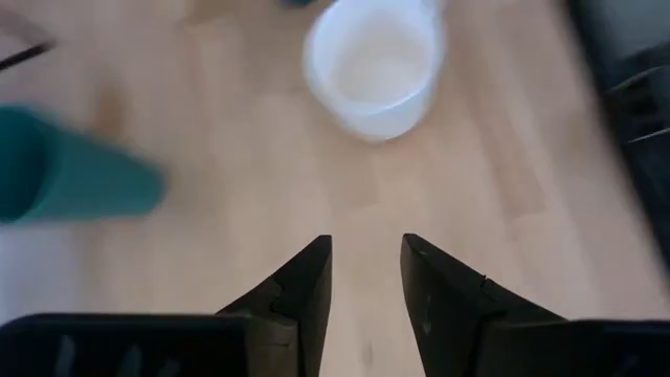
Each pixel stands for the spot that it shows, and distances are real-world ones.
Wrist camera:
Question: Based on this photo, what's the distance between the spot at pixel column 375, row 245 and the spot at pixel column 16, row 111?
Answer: 11 inches.

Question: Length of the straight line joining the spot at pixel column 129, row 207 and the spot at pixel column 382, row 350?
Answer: 10 inches.

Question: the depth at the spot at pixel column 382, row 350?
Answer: 11 inches.

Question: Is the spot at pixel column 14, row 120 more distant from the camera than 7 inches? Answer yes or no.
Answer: Yes.

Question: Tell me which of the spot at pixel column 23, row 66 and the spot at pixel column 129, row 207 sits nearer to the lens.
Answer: The spot at pixel column 129, row 207.

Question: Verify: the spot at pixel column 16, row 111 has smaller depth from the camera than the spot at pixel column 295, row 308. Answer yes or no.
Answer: No.

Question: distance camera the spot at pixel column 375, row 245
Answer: 11 inches.

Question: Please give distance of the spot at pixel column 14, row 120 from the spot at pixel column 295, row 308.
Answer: 12 inches.

